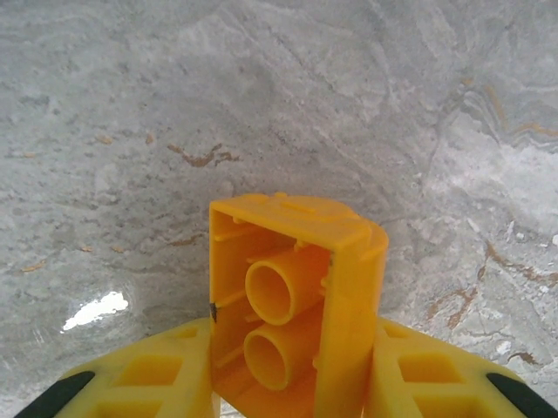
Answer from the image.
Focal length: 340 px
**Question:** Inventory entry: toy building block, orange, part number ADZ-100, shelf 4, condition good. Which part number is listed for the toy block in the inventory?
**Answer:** ADZ-100

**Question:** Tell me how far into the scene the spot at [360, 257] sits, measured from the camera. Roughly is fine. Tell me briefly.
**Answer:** Close to 6 cm.

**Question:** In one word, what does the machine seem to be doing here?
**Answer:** Grasping

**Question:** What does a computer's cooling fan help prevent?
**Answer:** Overheating

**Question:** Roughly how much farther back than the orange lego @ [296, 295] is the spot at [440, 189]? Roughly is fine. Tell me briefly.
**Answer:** By about 3 cm.

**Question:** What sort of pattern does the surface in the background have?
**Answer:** Marble-like veins with brown streaks

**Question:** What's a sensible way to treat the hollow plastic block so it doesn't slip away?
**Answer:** Keep steady, even pressure on its two opposite sides.

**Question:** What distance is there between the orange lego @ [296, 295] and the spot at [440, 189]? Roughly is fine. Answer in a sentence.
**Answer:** My estimate is 6 cm.

